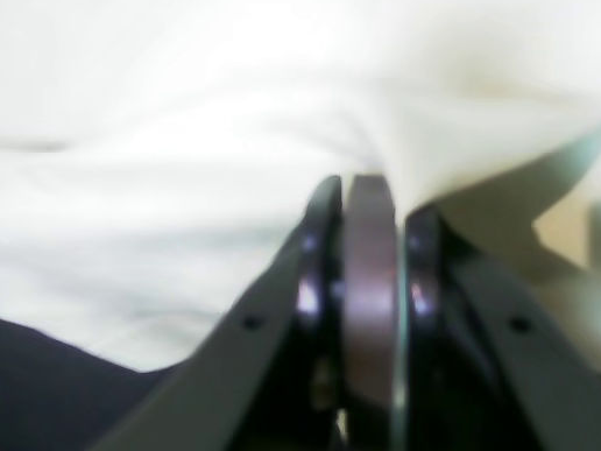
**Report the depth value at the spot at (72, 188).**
7.9 inches

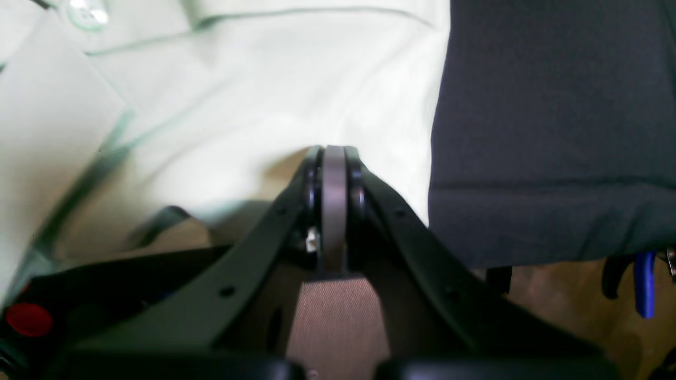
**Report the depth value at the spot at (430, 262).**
2.6 inches

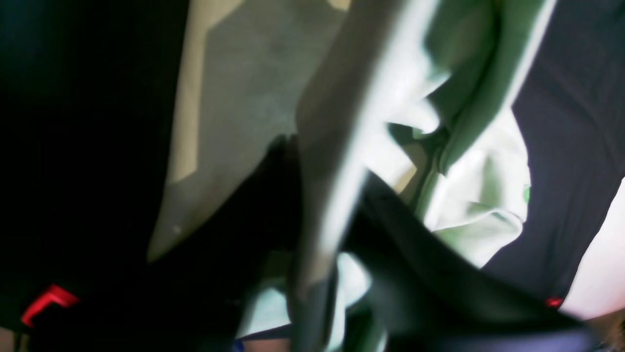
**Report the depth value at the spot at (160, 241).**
5.5 inches

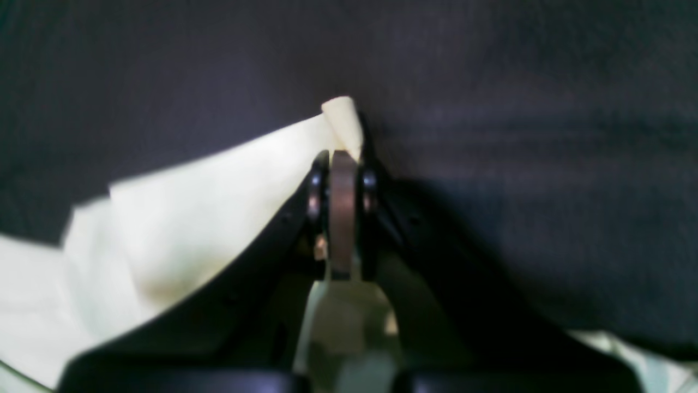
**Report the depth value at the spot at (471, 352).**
1.9 inches

